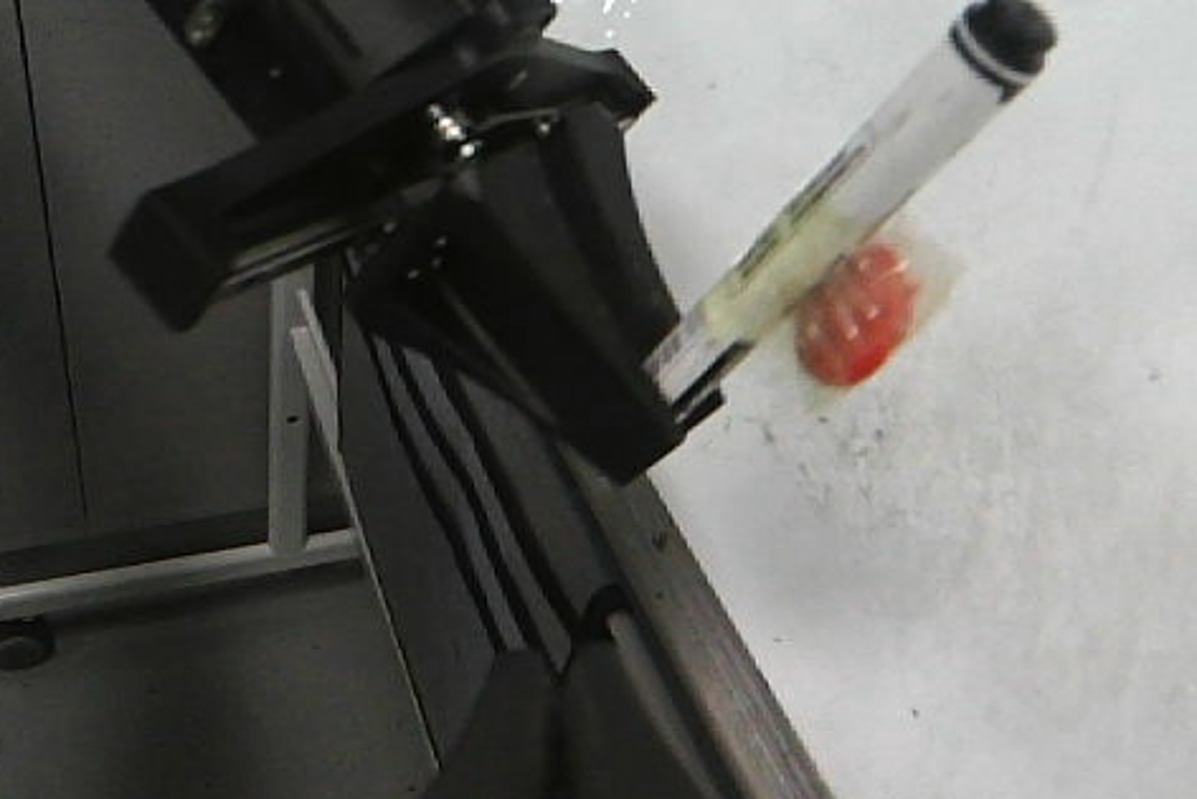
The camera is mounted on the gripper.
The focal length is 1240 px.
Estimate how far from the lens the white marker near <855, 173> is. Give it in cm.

About 21.1 centimeters.

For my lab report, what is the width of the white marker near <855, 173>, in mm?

About 14 millimeters.

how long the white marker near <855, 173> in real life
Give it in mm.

About 100 millimeters.

